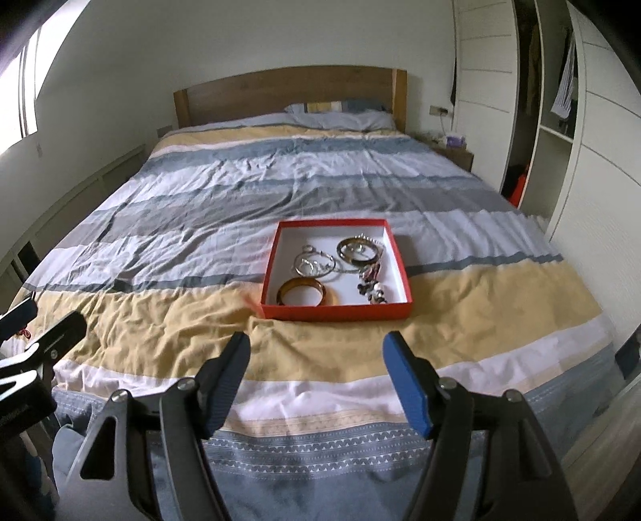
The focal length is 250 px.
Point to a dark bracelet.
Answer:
(357, 250)

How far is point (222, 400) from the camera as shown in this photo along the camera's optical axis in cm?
7.7

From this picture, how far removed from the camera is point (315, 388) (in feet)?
0.83

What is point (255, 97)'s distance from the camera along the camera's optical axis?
1.50 m

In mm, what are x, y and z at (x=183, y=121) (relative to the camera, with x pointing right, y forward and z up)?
(-1100, 1544, 1223)

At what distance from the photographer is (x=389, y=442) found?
189 millimetres

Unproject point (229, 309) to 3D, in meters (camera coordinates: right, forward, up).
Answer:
(-0.126, 0.338, -0.058)

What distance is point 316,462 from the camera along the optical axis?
0.19 m

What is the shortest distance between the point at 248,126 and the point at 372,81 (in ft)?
3.30

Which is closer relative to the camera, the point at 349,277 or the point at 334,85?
the point at 349,277

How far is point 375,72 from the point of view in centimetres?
138.8

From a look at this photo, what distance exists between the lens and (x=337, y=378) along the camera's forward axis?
265 mm

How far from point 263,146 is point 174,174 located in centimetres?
46.3

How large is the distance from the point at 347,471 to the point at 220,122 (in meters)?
1.88

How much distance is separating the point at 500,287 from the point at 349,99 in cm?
178.1

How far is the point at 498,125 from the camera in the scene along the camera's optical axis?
109.8cm

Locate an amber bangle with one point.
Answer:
(301, 292)

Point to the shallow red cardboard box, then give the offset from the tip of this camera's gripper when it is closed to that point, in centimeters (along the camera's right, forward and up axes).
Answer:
(337,310), offset (2.5, 18.7, -1.6)

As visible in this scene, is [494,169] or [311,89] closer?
[494,169]

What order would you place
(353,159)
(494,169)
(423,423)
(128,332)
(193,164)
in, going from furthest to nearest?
(494,169) → (193,164) → (353,159) → (128,332) → (423,423)
